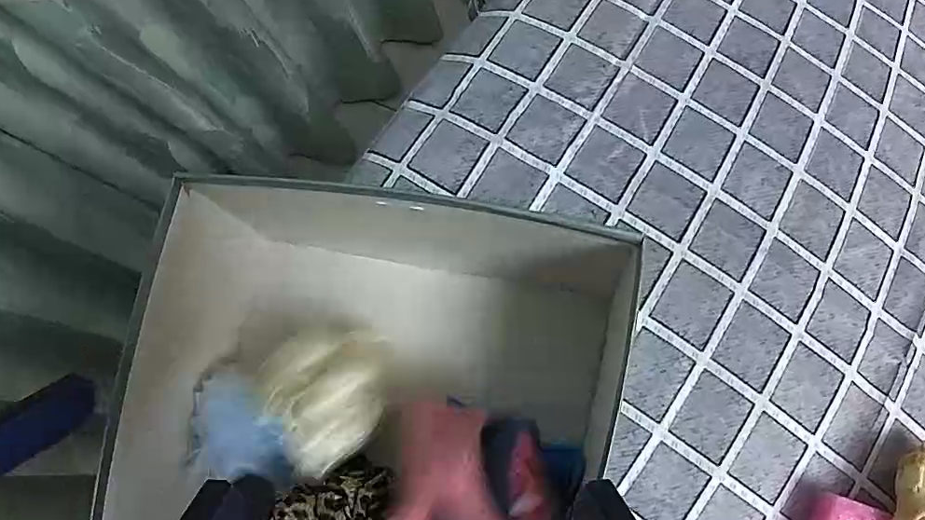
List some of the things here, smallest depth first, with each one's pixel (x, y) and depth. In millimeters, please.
- blue cloth: [564, 464]; 226 mm
- light blue cloth: [232, 440]; 262 mm

